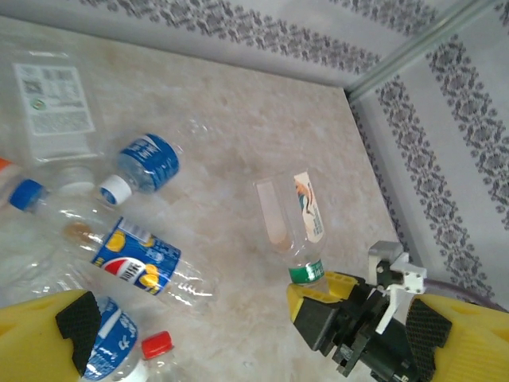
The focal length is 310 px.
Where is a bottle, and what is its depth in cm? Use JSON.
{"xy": [106, 240], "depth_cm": 31.0}
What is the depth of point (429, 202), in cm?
70.1
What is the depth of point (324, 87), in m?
0.733
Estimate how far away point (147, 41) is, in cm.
50.0
